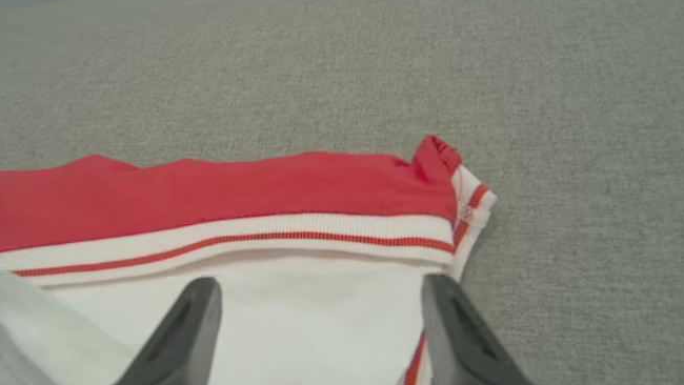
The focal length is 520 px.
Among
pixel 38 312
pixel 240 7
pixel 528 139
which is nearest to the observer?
pixel 38 312

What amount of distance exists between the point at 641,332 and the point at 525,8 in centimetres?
19.2

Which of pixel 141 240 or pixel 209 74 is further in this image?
pixel 209 74

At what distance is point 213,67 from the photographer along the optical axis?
294 mm

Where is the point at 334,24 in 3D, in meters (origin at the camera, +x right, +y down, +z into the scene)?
(-0.005, -0.095, 0.308)

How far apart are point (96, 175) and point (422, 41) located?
0.173 m

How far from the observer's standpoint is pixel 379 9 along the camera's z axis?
1.031 ft

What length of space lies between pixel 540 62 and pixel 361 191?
0.392 ft

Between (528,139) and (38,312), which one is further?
(528,139)

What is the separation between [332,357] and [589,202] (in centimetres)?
10.7

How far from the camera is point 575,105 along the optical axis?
226 mm

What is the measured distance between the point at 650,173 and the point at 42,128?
288mm

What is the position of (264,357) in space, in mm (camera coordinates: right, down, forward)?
(-23, 50, 153)

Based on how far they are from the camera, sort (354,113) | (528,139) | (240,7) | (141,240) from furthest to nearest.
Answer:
(240,7) > (354,113) > (528,139) > (141,240)

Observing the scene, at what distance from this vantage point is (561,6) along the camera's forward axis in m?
0.286

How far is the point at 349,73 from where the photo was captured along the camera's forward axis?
0.876 feet

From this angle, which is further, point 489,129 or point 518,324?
point 489,129

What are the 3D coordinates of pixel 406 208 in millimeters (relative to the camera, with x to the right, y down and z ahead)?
(21, 6, 177)

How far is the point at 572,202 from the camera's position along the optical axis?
0.625 feet

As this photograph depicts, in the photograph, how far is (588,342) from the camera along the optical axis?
0.154 m

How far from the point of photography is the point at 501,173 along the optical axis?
0.205m

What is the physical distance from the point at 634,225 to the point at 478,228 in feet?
0.169

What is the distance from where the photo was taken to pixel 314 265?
170mm
